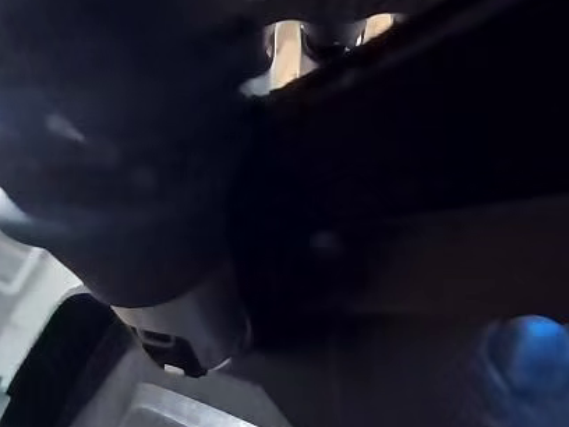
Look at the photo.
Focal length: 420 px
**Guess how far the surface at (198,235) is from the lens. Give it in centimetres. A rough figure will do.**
7cm

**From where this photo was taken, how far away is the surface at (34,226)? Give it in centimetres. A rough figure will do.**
6cm

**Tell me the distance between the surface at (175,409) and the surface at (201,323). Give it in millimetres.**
62mm

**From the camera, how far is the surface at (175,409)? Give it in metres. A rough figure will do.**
0.14m

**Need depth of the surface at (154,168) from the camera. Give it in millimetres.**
60mm

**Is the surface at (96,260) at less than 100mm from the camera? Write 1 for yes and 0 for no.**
1

